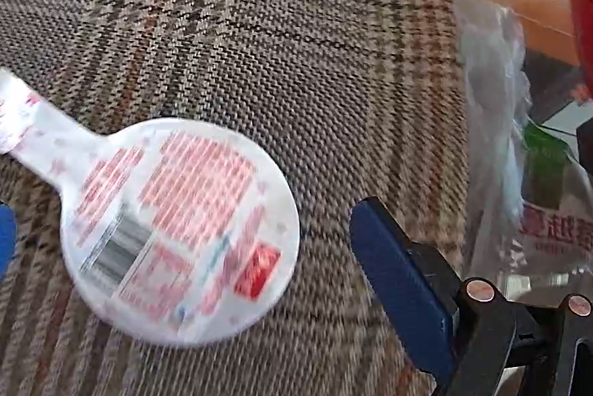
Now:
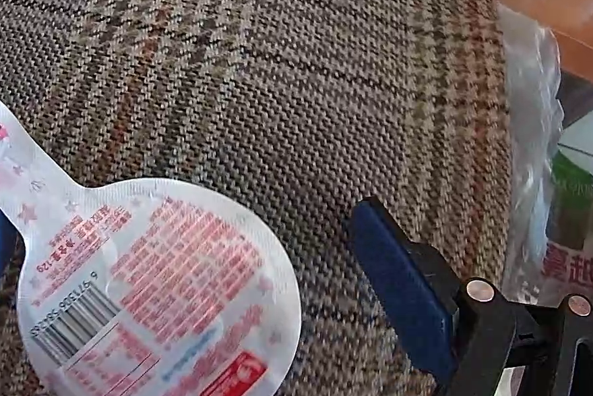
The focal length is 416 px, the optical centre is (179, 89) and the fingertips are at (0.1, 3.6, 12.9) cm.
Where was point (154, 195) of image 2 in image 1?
[160, 132]
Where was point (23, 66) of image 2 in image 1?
[42, 44]
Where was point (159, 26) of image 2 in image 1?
[157, 6]
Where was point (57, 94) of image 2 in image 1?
[73, 64]
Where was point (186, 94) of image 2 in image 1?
[183, 59]
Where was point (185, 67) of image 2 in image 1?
[181, 38]
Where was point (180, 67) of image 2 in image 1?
[177, 38]
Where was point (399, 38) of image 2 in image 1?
[360, 9]
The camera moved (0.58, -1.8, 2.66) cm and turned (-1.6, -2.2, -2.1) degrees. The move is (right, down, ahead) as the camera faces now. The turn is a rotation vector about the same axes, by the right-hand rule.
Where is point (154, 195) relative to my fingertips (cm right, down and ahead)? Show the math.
Same point in image 1: (160, 132)
Lens distortion: small
Without the rotation = (160, 132) rotated by (1.6, 2.2, 2.1) degrees = (175, 120)
Parallax in y = 120 - 195 = -75 px
Pixels from centre = 120 - 89 = 31 px
Depth = (focal length * move down - pixels from centre * move ahead) / parallax = (416 * (-1.8) - 31 * 2.66) / (-75) = (-748.8 - 82.46) / (-75) = -831.26 / (-75) = 11.1 cm
Right of the camera = (x - centre x) * depth / focal length = (154 - 179) * 11.1 / 416 = -0.7 cm
Down from the camera = (y - centre y) * depth / focal length = (195 - 89) * 11.1 / 416 = 2.8 cm
Offset = (right, down, depth) - fingertips = (-0.7, 2.8, 11.1) - (0.1, 3.6, 12.9) = (-0.8, -0.8, -1.8) cm
If I closed now, would that point be between the fingertips? maybe
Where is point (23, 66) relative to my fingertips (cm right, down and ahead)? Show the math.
Same point in image 1: (42, 44)
Lens distortion: small
Without the rotation = (42, 44) rotated by (1.6, 2.2, 2.1) degrees = (61, 28)
Parallax in x = 61 - 23 = 38 px
Pixels from centre = 61 - 179 = -118 px
Depth = (focal length * move right - pixels from centre * move ahead) / parallax = (416 * 0.58 - (-118) * 2.66) / 38 = (241.28 - (-313.88)) / 38 = 555.16 / 38 = 14.6 cm
Right of the camera: about -5.7 cm
Down from the camera: about -0.9 cm
Offset = (right, down, depth) - fingertips = (-5.7, -0.9, 14.6) - (0.1, 3.6, 12.9) = (-5.8, -4.5, 1.7) cm
If I closed now, would that point be between the fingertips? no
